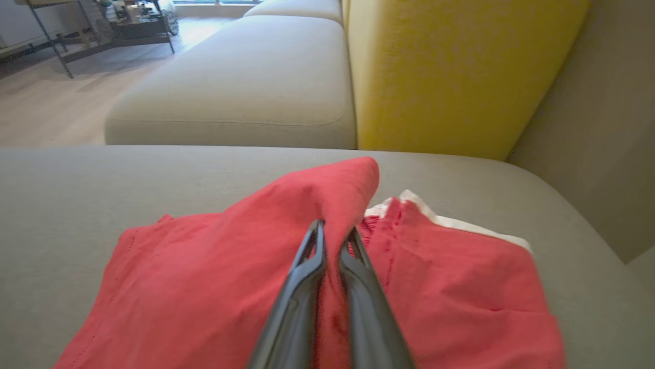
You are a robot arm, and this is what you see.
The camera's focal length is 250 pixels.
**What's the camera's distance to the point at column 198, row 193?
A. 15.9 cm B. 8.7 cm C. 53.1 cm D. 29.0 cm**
D.

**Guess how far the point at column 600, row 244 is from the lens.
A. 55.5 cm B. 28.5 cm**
B.

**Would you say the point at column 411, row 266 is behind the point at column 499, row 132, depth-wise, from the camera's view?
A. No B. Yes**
A.

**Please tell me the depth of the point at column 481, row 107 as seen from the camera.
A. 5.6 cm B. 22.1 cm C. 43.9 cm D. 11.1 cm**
C.

